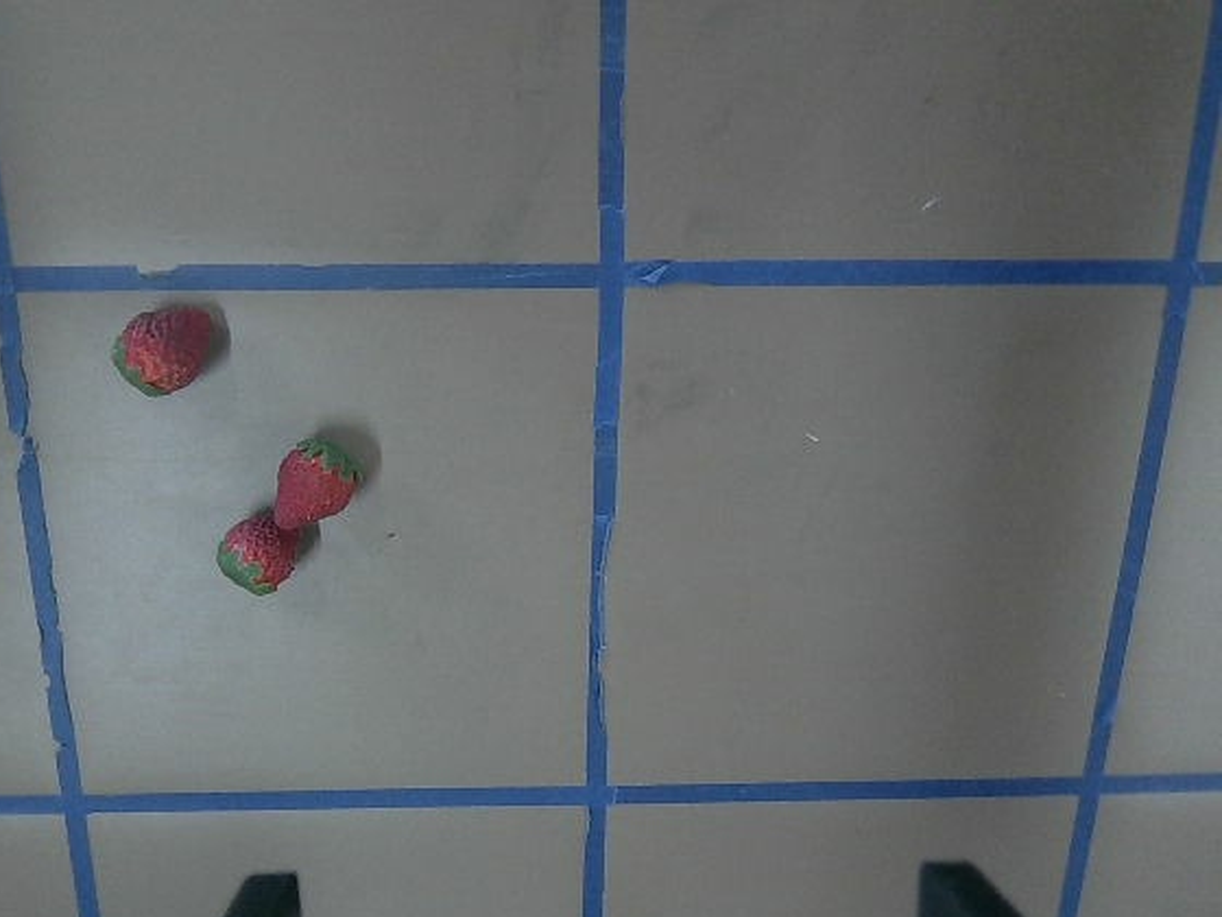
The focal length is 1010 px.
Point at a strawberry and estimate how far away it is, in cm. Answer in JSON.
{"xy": [162, 348], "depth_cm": 38.5}
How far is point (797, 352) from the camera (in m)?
0.420
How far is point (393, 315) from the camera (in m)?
0.411
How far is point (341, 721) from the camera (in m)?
0.461
